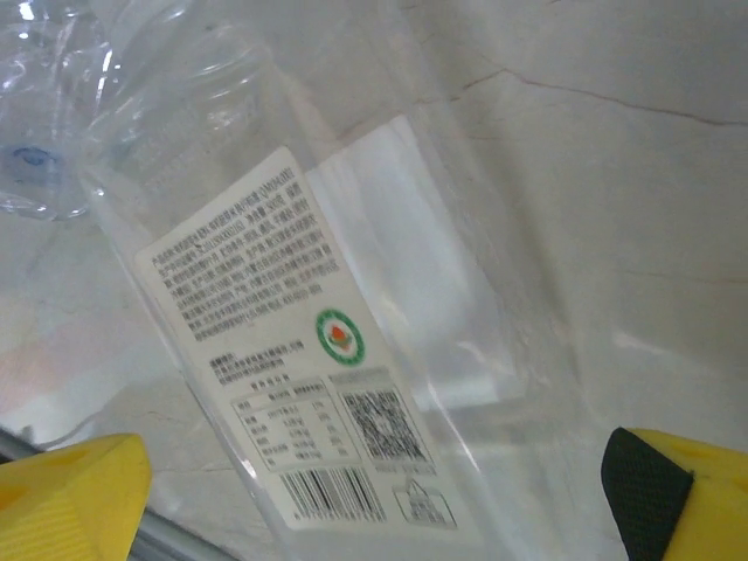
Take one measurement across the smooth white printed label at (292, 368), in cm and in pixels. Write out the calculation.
Actual size ≈ 14.9 cm
Edges: (210, 204), (373, 530)
Size in pixels = sqrt((373 - 210)^2 + (530 - 204)^2) = 364 px
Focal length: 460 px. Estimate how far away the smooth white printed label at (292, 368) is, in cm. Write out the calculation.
Depth = focal length * actual size / size in pixels = 460 * 14.9 / 364 = 18.8 cm
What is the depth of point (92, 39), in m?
0.169
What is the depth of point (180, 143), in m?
0.166
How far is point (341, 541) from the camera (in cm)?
20.9
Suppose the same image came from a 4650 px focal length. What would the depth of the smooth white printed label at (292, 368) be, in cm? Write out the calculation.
Depth = focal length * actual size / size in pixels = 4650 * 14.9 / 364 = 190.3 cm
